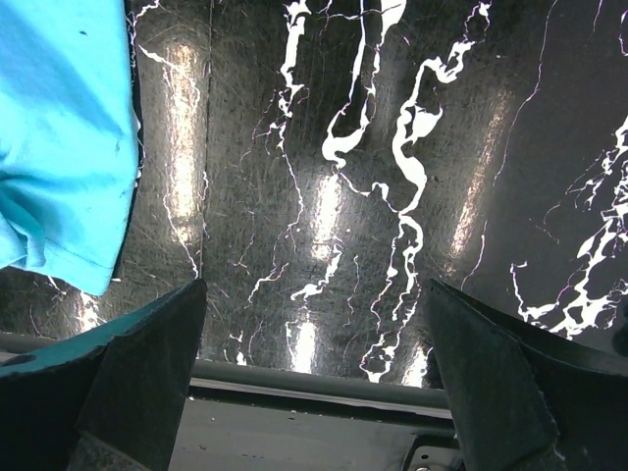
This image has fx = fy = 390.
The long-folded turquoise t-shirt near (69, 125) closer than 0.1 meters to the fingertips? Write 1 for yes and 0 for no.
0

